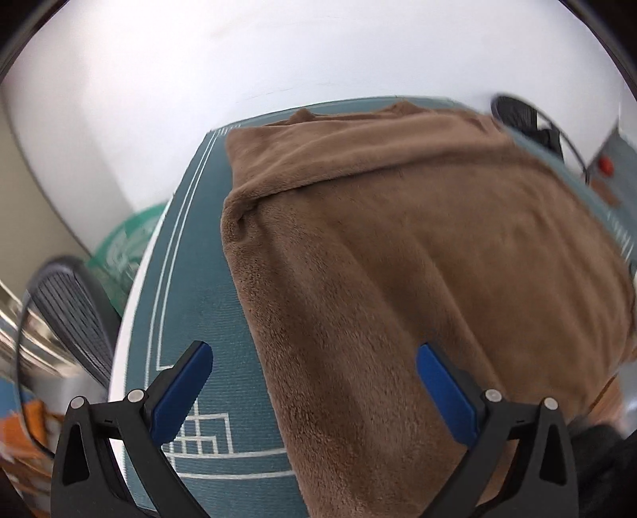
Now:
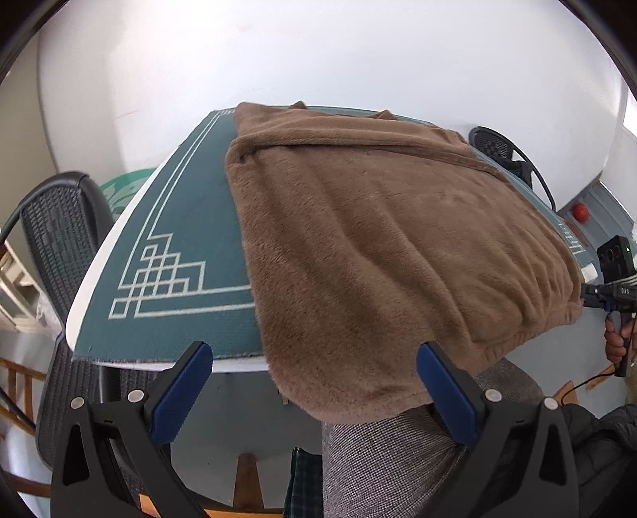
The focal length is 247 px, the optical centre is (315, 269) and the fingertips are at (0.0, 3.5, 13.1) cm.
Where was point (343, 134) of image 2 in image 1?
[365, 157]
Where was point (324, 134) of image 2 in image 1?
[340, 164]
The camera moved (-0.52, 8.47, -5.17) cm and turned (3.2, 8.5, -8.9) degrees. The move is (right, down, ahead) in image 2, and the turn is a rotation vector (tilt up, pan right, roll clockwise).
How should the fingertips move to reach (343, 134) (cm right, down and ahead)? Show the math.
Match in image 1: (365, 157)
Lens distortion: too large to triangulate
Depth ≈ 28.6 cm
Right of the camera ≈ 3.7 cm
Down from the camera ≈ -17.7 cm
From the fingertips = (right, down, depth) − fingertips = (3.7, -17.7, 28.6) − (0.0, 3.5, 13.1) = (3.7, -21.2, 15.5) cm
If I closed now, would that point be between the fingertips? no
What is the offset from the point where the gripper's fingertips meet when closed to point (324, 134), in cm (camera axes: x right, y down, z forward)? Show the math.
Match in image 1: (340, 164)
Lens distortion: too large to triangulate
Depth ≈ 28.0 cm
Right of the camera ≈ 1.1 cm
Down from the camera ≈ -17.1 cm
From the fingertips = (right, down, depth) − fingertips = (1.1, -17.1, 28.0) − (0.0, 3.5, 13.1) = (1.1, -20.6, 14.9) cm
If I closed now, would that point be between the fingertips? no
